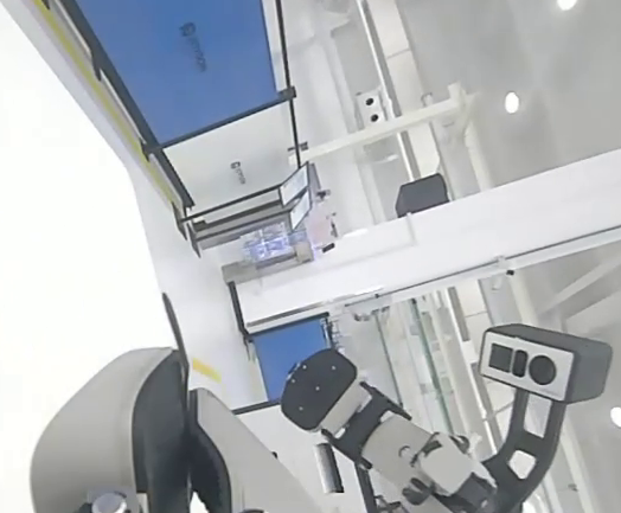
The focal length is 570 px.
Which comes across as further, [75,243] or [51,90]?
[51,90]

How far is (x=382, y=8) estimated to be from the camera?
5.877 meters

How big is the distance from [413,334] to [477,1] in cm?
272.6

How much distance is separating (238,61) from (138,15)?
556mm

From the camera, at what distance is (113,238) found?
60.9 centimetres

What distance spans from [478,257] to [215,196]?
5.665 ft

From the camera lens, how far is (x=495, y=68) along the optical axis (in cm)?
521.0

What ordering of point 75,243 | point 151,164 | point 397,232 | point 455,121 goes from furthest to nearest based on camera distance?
point 455,121 → point 397,232 → point 151,164 → point 75,243

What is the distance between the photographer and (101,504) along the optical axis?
0.077m

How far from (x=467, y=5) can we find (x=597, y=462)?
392.9cm

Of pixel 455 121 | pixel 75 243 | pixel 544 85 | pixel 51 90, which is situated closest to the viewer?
pixel 75 243

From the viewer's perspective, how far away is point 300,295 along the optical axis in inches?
153.19

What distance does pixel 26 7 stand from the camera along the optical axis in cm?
218.3

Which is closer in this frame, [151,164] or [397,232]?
[151,164]

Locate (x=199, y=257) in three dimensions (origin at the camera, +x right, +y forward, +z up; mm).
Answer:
(-764, 3805, 3)

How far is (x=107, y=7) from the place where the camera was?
2511mm

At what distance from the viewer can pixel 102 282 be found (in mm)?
532

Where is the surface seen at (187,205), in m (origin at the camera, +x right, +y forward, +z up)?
(-0.854, 3.868, 0.362)

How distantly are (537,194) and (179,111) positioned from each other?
2.169 m

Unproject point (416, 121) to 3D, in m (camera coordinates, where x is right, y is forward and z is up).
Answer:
(0.839, 5.270, 1.083)

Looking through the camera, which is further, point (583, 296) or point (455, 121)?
point (455, 121)

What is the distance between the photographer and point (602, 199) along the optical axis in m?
3.645

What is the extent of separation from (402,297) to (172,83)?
2.101m
